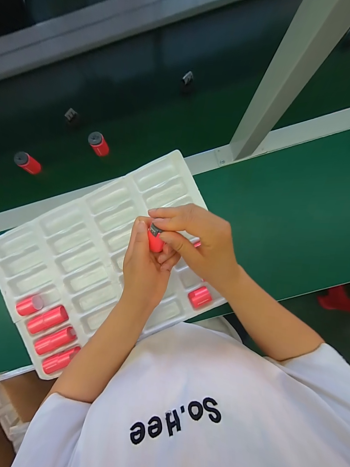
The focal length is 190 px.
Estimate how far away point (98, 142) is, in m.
0.39
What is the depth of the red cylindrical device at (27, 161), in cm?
40.5
